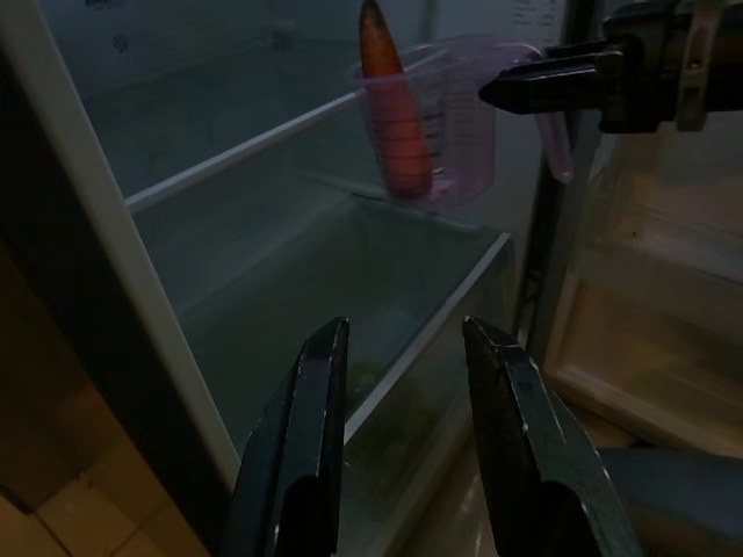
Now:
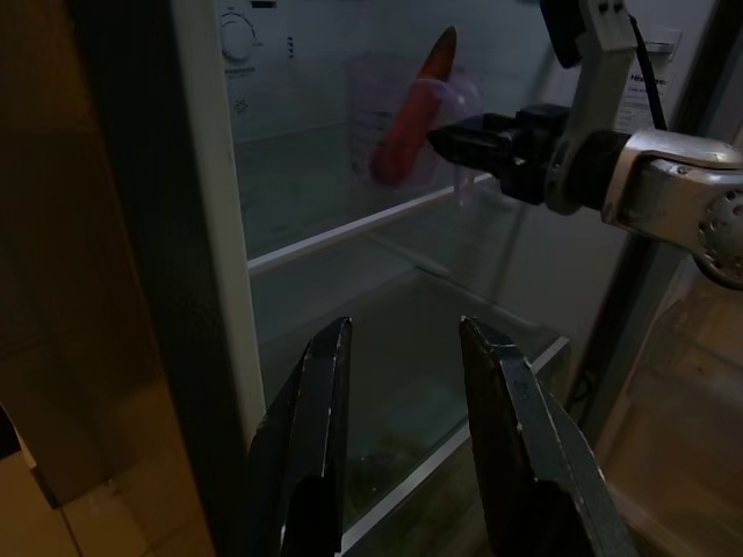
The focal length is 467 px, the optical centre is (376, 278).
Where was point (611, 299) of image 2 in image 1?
[543, 184]
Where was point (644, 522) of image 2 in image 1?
[607, 391]
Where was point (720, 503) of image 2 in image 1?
[668, 355]
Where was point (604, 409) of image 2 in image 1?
[554, 294]
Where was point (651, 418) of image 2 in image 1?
[599, 292]
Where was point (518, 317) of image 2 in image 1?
[458, 222]
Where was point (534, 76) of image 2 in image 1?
out of view
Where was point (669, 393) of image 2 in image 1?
[611, 264]
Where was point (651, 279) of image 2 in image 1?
[577, 154]
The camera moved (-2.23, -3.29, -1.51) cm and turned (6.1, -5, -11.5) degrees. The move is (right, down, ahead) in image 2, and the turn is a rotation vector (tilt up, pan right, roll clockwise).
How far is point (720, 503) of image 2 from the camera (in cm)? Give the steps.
In image 1: (668, 355)
Lens distortion: small
Corrected for the turn = (668, 355) rotated by (-6.1, 5, 11.5) degrees = (709, 480)
Disparity in y = 480 - 503 = -23 px
Pixels from centre = 480 - 278 = 202 px
Depth = (focal length × move down - pixels from centre × move ahead) / disparity = (467 × (-3.29) - 202 × (-1.51)) / (-23) = (-1536.43 - (-305.02)) / (-23) = -1231.41 / (-23) = 53.5 cm
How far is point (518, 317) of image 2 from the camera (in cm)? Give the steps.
In image 1: (458, 222)
Lens distortion: small
Corrected for the turn = (458, 222) rotated by (-6.1, 5, 11.5) degrees = (505, 293)
Disparity in y = 293 - 317 = -24 px
Pixels from centre = 293 - 278 = 15 px
Depth = (focal length × move down - pixels from centre × move ahead) / disparity = (467 × (-3.29) - 15 × (-1.51)) / (-24) = (-1536.43 - (-22.65)) / (-24) = -1513.78 / (-24) = 63.1 cm
